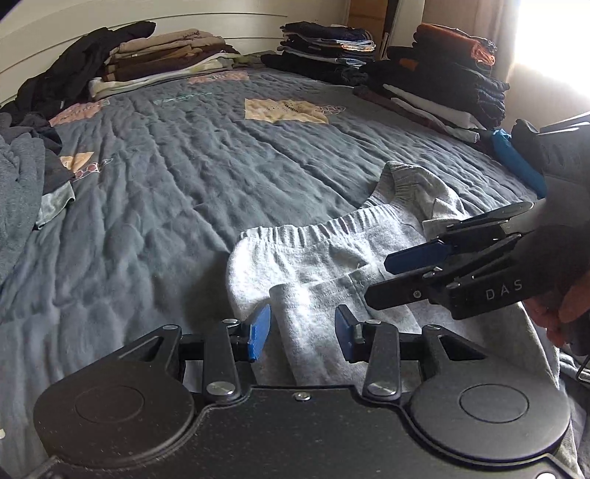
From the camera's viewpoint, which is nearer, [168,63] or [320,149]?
[320,149]

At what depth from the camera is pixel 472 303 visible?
12.6 centimetres

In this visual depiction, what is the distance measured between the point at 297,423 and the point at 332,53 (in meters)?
1.17

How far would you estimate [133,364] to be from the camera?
6.1 cm

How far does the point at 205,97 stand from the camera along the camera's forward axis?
66.1cm

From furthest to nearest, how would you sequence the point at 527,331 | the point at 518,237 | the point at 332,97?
the point at 332,97 → the point at 527,331 → the point at 518,237

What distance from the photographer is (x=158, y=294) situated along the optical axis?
0.20m

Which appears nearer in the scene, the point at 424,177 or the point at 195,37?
the point at 424,177

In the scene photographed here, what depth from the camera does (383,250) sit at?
0.877 ft

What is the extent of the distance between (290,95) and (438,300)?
73.1 cm

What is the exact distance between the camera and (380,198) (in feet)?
1.13

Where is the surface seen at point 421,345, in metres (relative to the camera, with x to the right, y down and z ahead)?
(0.042, 0.036, 0.085)

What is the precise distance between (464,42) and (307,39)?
680 mm

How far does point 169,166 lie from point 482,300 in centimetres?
40.0

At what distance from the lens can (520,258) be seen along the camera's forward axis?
0.11m

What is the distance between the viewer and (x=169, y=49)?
785 millimetres

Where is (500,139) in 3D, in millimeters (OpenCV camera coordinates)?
(501, -261, 524)

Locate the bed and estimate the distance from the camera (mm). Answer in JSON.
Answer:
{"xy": [184, 166], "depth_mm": 360}
